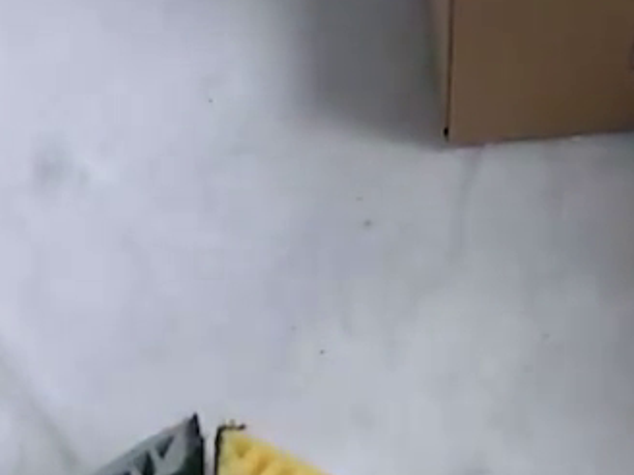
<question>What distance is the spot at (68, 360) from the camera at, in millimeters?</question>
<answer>216 millimeters</answer>
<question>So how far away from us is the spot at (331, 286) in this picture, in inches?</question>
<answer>8.6 inches</answer>
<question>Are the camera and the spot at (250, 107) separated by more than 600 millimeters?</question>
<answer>no</answer>
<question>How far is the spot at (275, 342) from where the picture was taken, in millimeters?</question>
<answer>212 millimeters</answer>
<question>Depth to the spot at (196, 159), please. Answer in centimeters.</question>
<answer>23.9 centimeters</answer>
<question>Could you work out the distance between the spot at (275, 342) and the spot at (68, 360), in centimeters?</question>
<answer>5.3 centimeters</answer>
